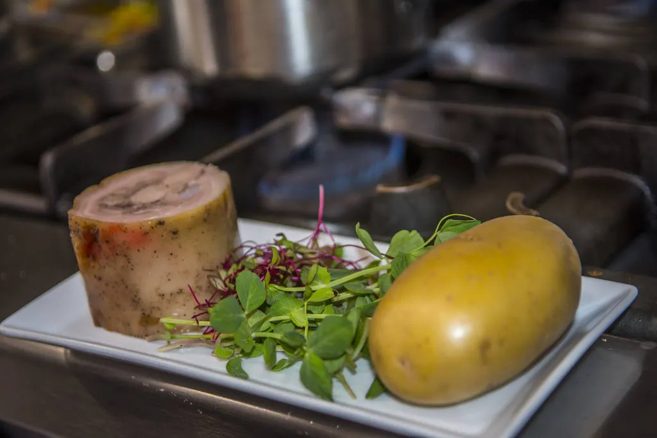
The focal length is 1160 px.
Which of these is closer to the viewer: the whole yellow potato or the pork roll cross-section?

The whole yellow potato

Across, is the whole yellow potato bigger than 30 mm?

Yes

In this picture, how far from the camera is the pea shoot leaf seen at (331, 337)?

425 mm

